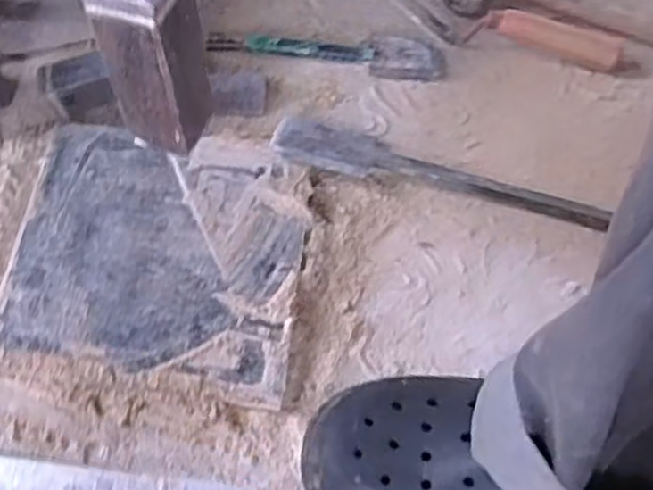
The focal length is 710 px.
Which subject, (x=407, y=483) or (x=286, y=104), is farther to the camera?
(x=286, y=104)

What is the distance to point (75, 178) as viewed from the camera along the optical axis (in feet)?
2.090

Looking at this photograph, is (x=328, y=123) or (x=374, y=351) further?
(x=328, y=123)

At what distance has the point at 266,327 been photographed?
1.943 ft

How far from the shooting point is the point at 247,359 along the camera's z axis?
577 mm

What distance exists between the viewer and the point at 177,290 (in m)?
0.598

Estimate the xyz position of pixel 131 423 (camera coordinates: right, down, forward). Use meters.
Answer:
(-0.156, 0.143, 0.555)

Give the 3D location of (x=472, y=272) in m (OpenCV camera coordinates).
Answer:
(0.125, 0.024, 0.647)

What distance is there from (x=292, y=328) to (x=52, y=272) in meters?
0.213

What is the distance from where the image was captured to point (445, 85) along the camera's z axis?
0.761 metres

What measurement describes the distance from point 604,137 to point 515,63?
0.124 metres

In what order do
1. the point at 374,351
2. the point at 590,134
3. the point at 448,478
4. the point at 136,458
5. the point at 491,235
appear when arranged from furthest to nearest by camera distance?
1. the point at 590,134
2. the point at 491,235
3. the point at 374,351
4. the point at 136,458
5. the point at 448,478

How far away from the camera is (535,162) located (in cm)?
71.5

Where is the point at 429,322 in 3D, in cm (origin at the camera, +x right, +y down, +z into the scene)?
(8.6, 6.6, 62.8)

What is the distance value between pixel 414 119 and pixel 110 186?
0.311 m

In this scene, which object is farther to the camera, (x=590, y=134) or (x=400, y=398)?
(x=590, y=134)

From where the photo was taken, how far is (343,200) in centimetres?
67.3

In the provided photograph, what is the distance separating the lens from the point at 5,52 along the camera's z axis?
2.336 feet

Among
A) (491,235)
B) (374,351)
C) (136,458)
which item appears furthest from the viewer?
(491,235)

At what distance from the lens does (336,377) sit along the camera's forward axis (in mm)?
593

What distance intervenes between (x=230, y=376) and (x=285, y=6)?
1.438ft

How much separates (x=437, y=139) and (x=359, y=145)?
0.283 feet

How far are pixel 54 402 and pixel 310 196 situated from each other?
28.8 centimetres
